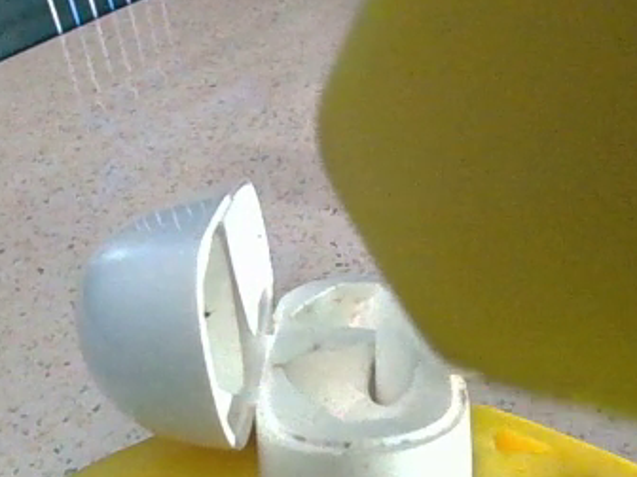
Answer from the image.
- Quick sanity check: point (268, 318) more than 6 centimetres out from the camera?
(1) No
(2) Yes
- 2
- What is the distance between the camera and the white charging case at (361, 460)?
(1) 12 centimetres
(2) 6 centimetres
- 2
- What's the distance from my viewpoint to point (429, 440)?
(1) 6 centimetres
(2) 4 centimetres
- 1
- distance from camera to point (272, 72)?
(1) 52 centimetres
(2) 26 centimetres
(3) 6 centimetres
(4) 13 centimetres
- 1
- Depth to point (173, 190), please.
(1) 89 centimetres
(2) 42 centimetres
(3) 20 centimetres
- 2
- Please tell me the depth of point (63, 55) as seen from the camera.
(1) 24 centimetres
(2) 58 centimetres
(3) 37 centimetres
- 2
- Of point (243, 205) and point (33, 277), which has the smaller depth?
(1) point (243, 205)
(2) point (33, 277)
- 1
